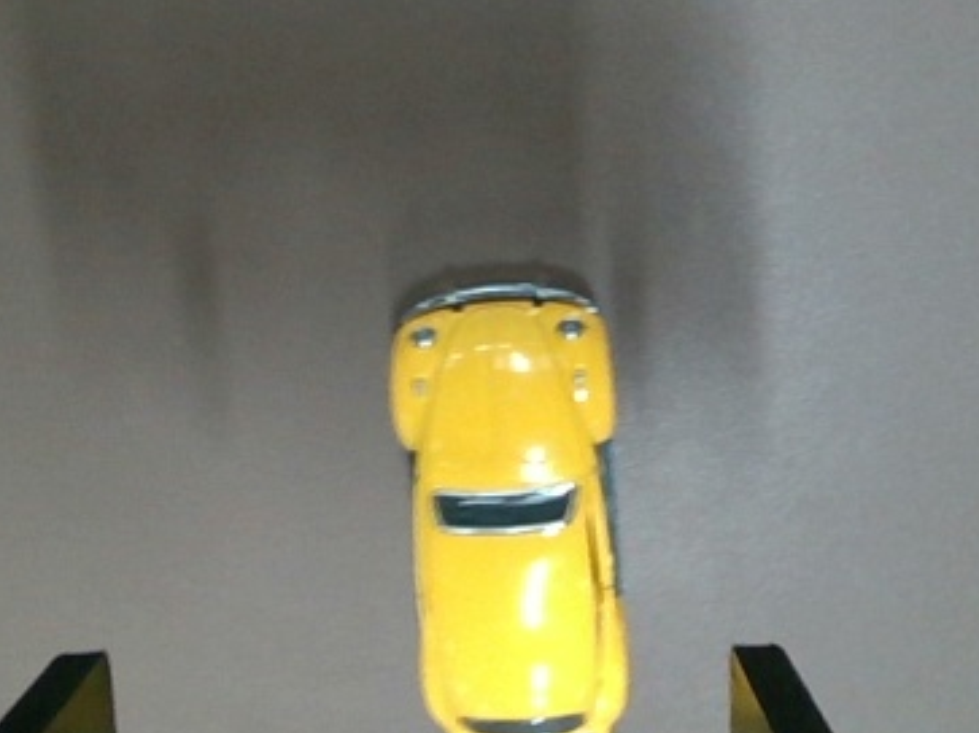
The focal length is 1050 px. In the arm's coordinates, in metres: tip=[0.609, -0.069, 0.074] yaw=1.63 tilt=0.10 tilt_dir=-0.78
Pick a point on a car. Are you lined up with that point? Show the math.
Car: at (508, 534)
Going straight down, the gripper lands at: (447, 572)
Offset right in the image ~ 0.012 m
Offset up in the image ~ 0.008 m
Image right, in the arm's axes = (cos(yaw), sin(yaw)) = (cos(1.63), sin(1.63)) = (-0.059, 0.998)
Image up, in the arm's axes = (-sin(yaw), cos(yaw)) = (-0.998, -0.059)
Move = offset right * image right + offset up * image up = 0.012 * (-0.059, 0.998) + 0.008 * (-0.998, -0.059) = (-0.009, 0.012) m
Goal = tip + move = (0.609, -0.069) + (-0.009, 0.012) = (0.600, -0.057) m
Length of the move = sqrt((-0.009)**2 + 0.012**2) = 0.015 m
Lined up (within 0.02 m)? 0.015 < 0.02, so yes
